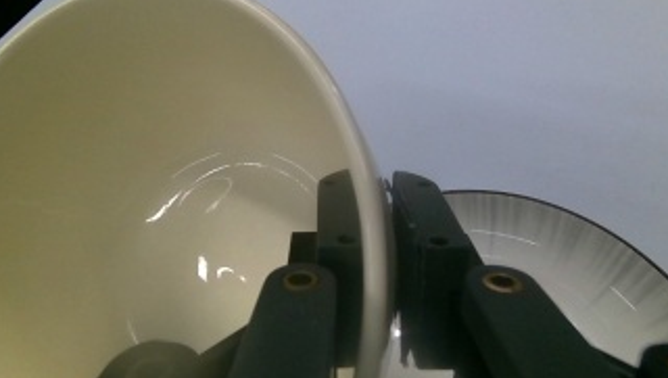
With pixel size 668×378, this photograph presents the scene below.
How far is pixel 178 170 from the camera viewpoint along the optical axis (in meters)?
0.159

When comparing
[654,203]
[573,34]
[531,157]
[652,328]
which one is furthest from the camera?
[573,34]

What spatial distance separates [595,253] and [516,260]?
0.032m

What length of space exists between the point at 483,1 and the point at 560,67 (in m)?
0.085

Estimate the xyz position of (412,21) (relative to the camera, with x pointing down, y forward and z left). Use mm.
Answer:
(-123, 332, -58)

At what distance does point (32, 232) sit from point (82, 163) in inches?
1.09

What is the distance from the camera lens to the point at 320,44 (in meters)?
0.351

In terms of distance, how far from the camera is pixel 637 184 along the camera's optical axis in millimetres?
218

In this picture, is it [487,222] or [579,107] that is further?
[579,107]

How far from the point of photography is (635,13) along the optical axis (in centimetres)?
27.3

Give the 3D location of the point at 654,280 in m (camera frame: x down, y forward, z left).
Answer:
(0.036, 0.175, -0.124)

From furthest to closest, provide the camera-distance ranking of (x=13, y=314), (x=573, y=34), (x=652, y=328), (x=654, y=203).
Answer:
(x=573, y=34)
(x=654, y=203)
(x=652, y=328)
(x=13, y=314)

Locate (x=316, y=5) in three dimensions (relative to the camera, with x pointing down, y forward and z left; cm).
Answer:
(-15.5, 38.0, 1.5)

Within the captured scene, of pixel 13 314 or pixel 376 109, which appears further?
pixel 376 109

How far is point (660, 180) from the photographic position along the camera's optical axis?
21.6 cm

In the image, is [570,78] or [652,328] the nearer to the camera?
[652,328]

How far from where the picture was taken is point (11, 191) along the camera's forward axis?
14.2 centimetres

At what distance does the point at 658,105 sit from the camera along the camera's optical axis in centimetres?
23.6

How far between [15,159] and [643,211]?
0.255 metres

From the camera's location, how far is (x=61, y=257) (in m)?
0.156

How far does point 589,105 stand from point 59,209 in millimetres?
259

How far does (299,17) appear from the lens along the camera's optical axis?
1.241 ft

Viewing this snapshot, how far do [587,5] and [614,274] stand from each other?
19.0cm
